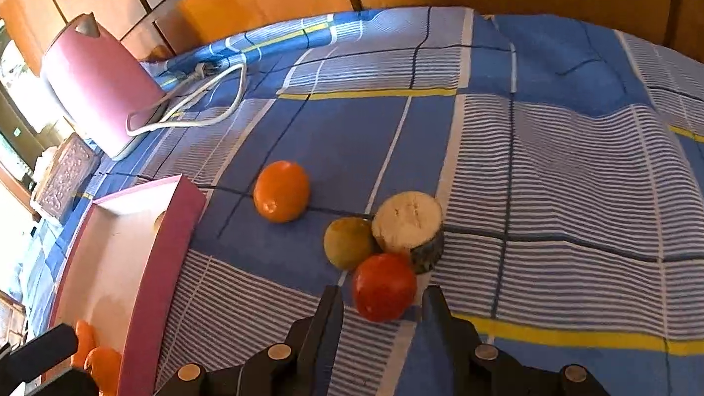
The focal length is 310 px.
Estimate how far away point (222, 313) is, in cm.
15.4
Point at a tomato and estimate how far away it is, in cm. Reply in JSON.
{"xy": [384, 281], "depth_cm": 12.4}
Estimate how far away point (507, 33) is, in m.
0.220
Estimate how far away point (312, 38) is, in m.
0.343
